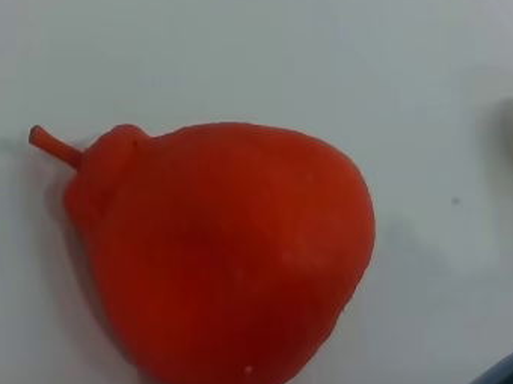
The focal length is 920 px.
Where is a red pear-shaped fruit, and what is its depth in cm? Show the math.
Position in the image: (222, 256)
Opposite edges: (88, 265), (371, 260)
Apparent size = sqrt((371 - 88)^2 + (265 - 260)^2) = 283 px
Actual size: about 7.8 cm
Distance from the camera = focal length * actual size / apparent size = 920 * 7.8 / 283 = 25.4 cm
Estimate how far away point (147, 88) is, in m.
0.318
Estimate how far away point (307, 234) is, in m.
0.235
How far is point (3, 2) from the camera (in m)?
0.312
